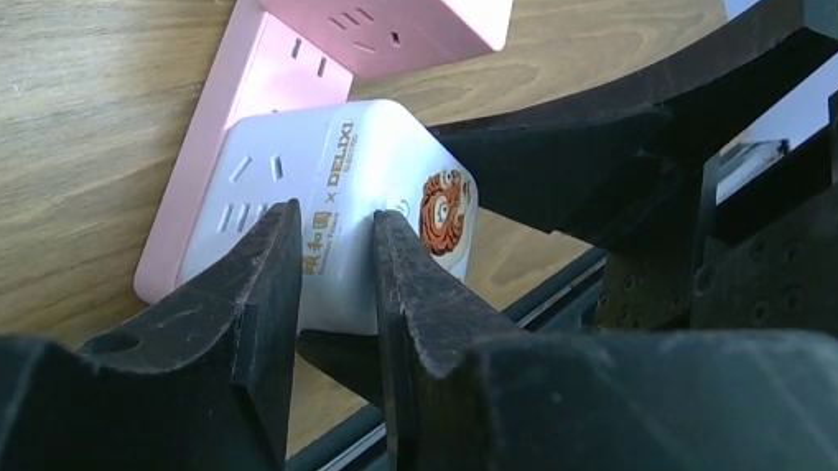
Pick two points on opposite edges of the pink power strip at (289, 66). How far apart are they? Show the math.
Actual size ≈ 4.8 cm
Endpoints: (221, 41), (348, 89)
Apparent size = √((348 − 221)² + (89 − 41)²) = 136 px
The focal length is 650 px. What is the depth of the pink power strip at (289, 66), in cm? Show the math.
Depth = focal length × actual size / apparent size = 650 × 4.8 / 136 = 22.9 cm
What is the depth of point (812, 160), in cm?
14.2
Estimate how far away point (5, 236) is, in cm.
18.0
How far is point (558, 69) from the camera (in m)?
0.393
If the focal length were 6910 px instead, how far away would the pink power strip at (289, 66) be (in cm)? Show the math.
Depth = focal length × actual size / apparent size = 6910 × 4.8 / 136 = 243.9 cm
